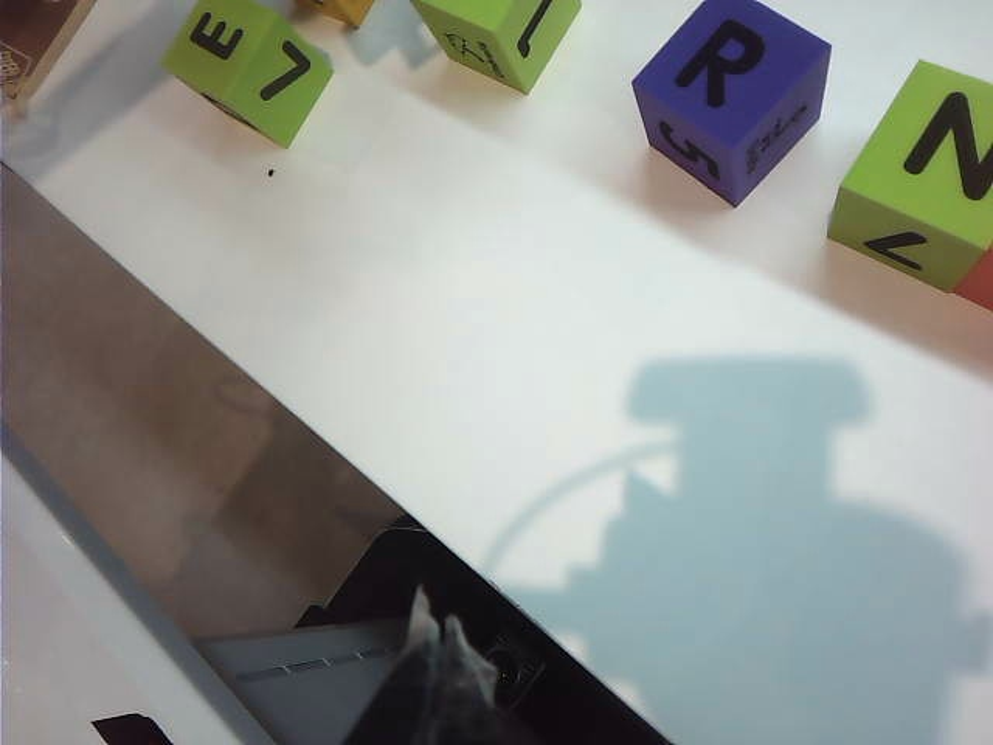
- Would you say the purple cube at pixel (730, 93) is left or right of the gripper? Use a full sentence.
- To center on the purple cube at pixel (730, 93), the arm must translate right.
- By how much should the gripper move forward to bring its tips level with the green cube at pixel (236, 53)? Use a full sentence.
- To be level with the green cube at pixel (236, 53), the gripper must still advance 306mm.
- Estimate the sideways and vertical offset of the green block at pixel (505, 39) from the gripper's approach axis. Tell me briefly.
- Shift 3mm to the right and 44mm up.
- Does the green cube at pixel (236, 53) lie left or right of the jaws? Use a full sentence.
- Compared with the jaws, the green cube at pixel (236, 53) is off to the left.
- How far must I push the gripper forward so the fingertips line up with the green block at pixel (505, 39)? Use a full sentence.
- The forward offset of the green block at pixel (505, 39) from the gripper's fingertips along the gripper's axis is 272mm.
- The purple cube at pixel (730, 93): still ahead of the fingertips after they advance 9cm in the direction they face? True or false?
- true
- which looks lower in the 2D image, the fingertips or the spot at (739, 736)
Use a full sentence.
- The spot at (739, 736) is lower in the 2D image.
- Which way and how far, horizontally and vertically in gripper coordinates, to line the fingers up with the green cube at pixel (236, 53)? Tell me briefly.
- It's 127mm to the left and 33mm up.
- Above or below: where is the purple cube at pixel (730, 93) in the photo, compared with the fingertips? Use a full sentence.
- The purple cube at pixel (730, 93) appears above the fingertips in the photo.
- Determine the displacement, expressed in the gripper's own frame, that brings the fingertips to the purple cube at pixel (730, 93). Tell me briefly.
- You'd move 86mm to the right, 33mm up and 212mm forward.
